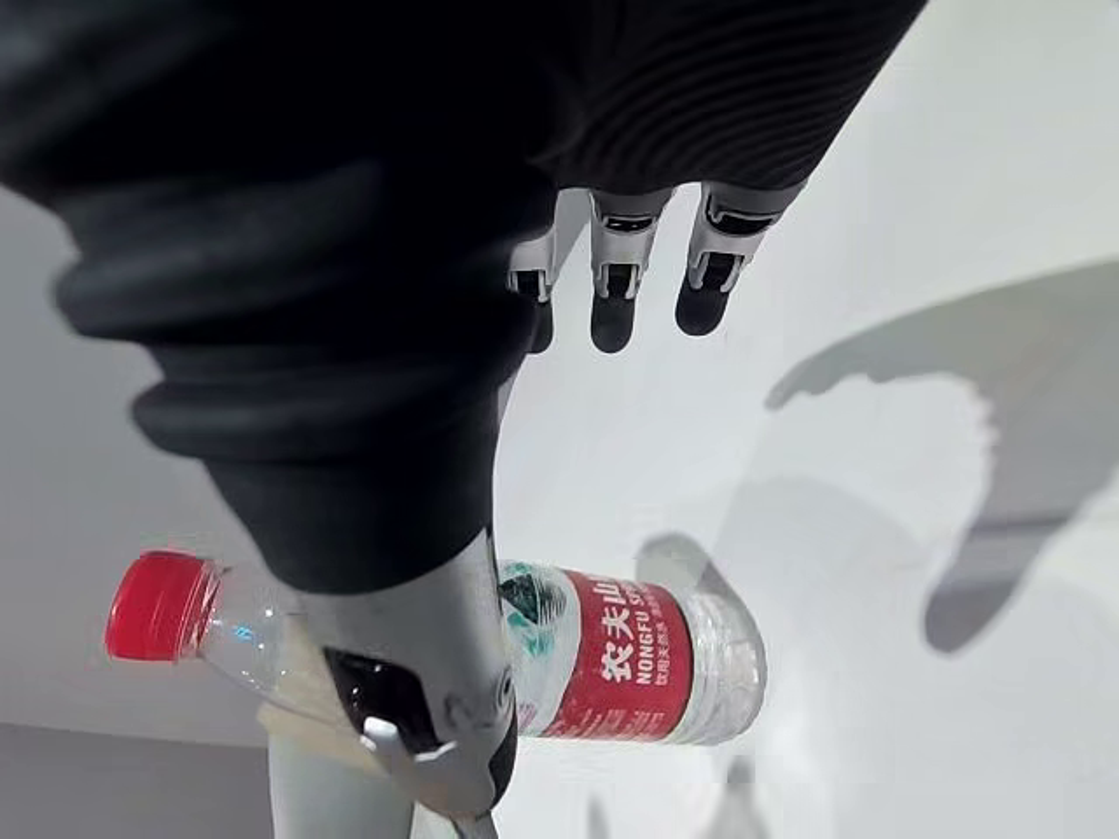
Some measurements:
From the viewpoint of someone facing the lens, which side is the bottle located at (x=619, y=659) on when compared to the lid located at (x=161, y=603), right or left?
Left.

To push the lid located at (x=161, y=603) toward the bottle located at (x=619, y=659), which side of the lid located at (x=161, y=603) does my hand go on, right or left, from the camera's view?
Left.

